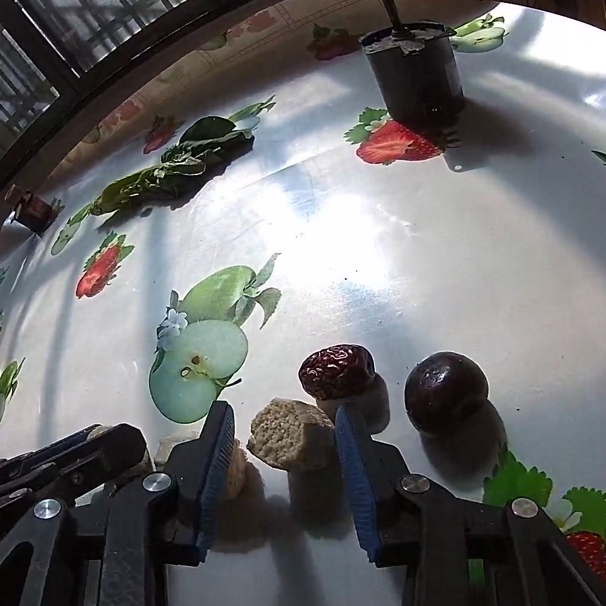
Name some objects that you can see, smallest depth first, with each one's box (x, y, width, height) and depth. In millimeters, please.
1. dark brown round fruit: [404, 352, 85, 83]; 98 mm
2. dark brown round fruit: [298, 344, 77, 56]; 125 mm
3. black plastic pot: [360, 21, 104, 121]; 185 mm

